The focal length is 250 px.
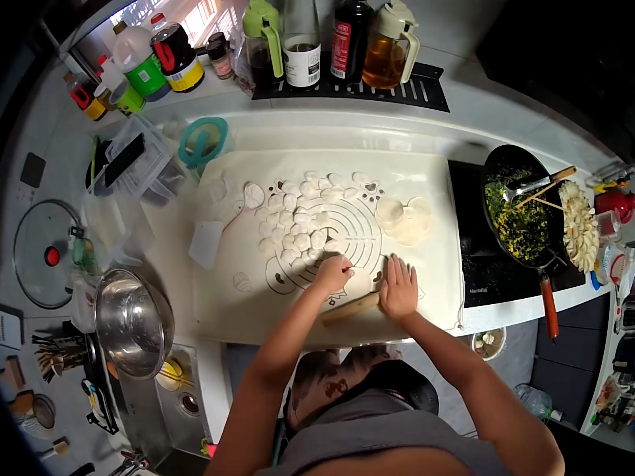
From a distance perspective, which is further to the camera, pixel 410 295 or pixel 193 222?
pixel 193 222

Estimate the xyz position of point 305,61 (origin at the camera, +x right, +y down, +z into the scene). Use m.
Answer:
(-0.028, -0.297, 0.334)

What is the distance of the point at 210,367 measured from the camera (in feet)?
1.757

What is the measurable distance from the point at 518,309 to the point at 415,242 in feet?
1.453

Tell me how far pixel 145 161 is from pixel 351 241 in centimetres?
60.0

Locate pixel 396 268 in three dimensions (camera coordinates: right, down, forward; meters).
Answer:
(0.186, 0.073, 0.554)

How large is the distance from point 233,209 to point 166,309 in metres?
0.316

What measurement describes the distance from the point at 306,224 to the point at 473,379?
0.483 meters

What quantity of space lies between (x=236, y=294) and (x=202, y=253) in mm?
139

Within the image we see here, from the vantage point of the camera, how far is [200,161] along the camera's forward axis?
1.830 feet

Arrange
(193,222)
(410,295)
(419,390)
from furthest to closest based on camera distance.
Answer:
1. (193,222)
2. (410,295)
3. (419,390)

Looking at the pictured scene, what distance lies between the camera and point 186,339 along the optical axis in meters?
0.553

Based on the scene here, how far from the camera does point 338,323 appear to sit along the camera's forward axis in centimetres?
54.2

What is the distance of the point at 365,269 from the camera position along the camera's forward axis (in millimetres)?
580

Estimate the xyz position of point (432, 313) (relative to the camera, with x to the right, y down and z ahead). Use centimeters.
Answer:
(29.0, 19.5, 55.4)

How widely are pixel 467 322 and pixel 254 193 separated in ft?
2.151

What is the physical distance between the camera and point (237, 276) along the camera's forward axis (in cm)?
57.7

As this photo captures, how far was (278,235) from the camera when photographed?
0.589 meters

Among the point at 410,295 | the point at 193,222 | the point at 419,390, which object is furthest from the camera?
the point at 193,222

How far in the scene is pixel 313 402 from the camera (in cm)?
42.4

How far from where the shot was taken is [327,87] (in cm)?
41.8

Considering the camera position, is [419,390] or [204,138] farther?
[204,138]

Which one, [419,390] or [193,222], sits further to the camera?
[193,222]
